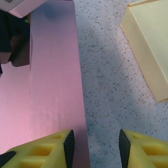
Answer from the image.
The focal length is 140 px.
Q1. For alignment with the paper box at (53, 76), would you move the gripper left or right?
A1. Left.

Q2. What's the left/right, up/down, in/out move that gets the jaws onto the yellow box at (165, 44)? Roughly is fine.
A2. 4 inches right; 1 inch up; 5 inches forward.

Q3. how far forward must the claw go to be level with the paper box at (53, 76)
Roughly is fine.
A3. 1 inch.

